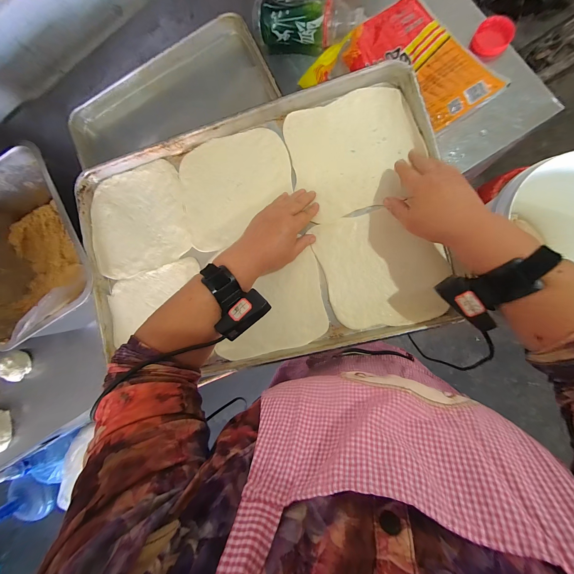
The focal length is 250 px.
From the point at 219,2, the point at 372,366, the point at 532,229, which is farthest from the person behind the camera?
the point at 532,229

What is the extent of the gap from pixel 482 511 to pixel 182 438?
235 mm

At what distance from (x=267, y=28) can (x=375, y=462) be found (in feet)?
2.451

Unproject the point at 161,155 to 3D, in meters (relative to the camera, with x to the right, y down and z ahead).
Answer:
(-0.228, -0.238, 0.452)

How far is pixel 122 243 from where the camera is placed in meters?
0.462

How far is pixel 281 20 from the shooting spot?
499 mm

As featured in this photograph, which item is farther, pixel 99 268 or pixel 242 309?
pixel 99 268

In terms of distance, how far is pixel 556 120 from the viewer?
3.963 feet

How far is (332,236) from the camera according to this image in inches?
15.61

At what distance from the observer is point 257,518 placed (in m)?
0.167

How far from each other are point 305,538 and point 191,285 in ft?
0.883

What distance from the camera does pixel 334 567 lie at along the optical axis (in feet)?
0.482

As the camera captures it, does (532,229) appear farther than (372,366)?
Yes

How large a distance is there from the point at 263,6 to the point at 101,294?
0.639 meters

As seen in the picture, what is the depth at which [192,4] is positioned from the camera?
61.0 centimetres

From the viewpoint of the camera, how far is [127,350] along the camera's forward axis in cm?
28.8

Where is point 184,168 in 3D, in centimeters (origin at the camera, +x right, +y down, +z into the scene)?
(-18.5, -21.4, 44.9)

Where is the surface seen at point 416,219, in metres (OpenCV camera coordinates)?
(0.161, -0.084, 0.310)

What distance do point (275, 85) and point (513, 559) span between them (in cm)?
60.8

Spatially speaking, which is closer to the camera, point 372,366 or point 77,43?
point 372,366

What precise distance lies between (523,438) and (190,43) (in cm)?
76.9

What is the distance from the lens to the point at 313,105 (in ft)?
1.357

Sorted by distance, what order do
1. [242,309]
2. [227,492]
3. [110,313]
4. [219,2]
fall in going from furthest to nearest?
[219,2] → [110,313] → [242,309] → [227,492]
